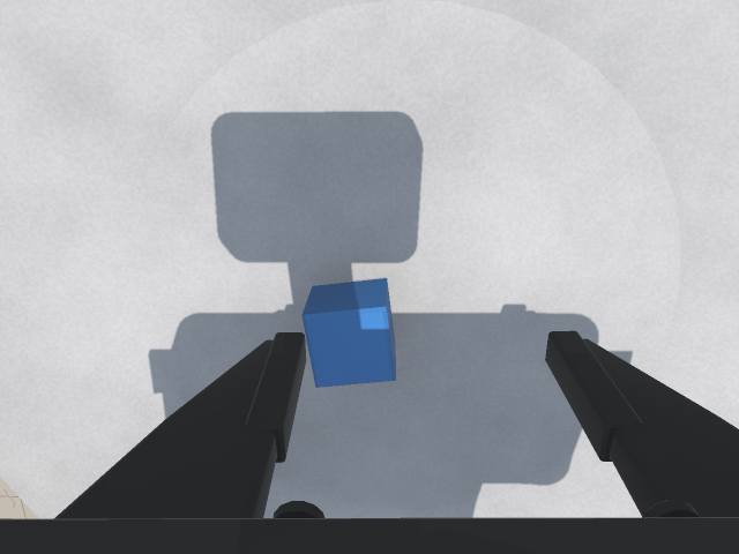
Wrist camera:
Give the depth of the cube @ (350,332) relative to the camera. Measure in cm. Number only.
11.9

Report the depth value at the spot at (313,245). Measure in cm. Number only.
13.1

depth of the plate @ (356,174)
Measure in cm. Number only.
12.5

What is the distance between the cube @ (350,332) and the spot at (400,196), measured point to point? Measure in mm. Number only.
33

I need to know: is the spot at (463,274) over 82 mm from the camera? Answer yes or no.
Yes

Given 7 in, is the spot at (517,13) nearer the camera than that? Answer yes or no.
Yes

